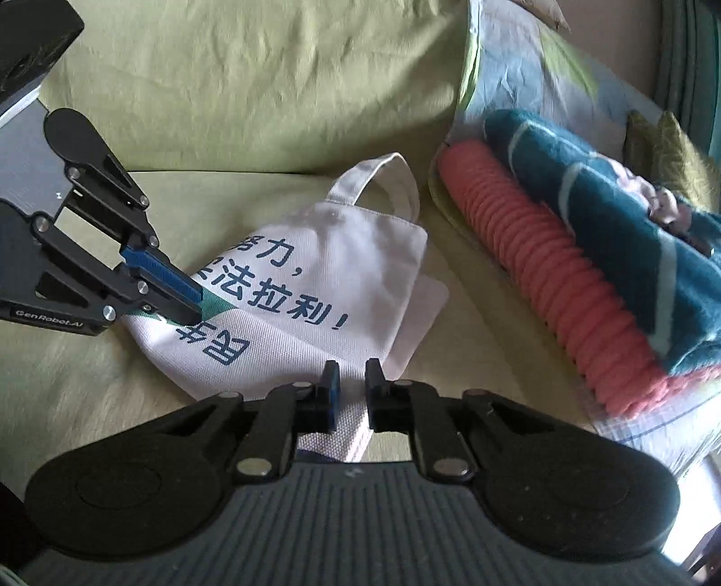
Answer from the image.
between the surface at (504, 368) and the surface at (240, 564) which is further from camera surface at (504, 368)
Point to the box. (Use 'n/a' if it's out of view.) n/a
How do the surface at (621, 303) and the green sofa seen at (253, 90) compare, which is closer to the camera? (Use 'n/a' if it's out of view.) surface at (621, 303)
